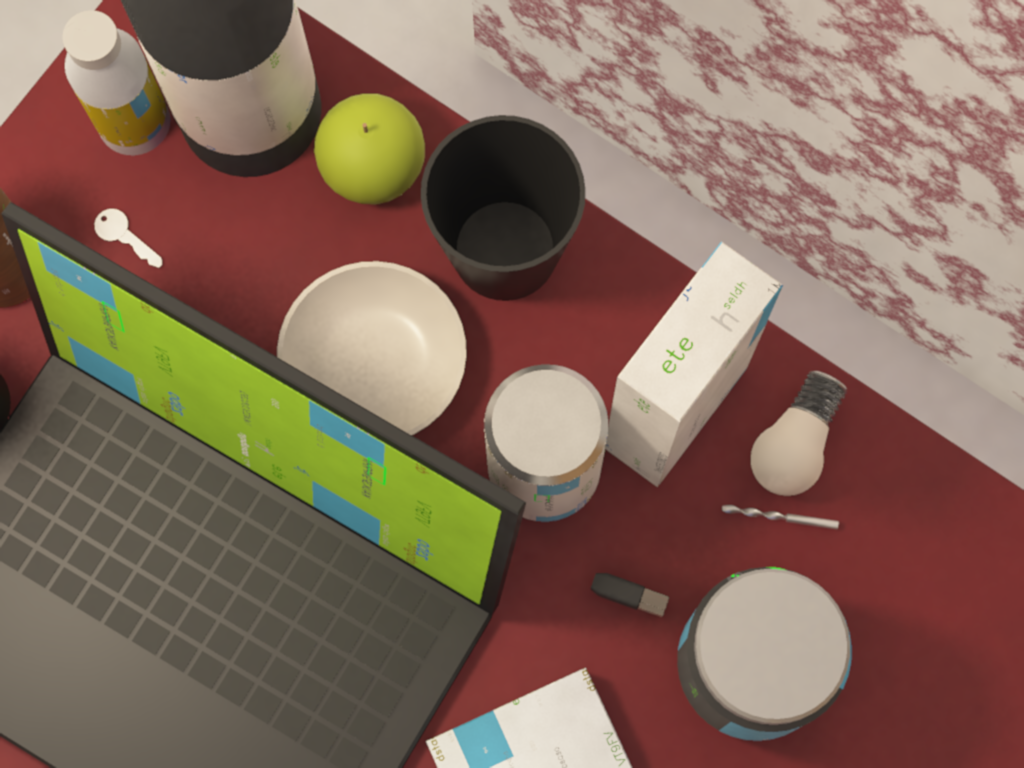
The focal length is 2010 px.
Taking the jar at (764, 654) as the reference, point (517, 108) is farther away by 107 centimetres.
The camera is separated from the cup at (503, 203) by 122 centimetres.
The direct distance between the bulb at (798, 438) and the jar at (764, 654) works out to 14 centimetres.
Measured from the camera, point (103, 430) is 118 centimetres away.
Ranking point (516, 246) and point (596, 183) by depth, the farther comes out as point (596, 183).
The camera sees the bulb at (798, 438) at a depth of 115 centimetres.
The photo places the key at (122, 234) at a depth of 122 centimetres.
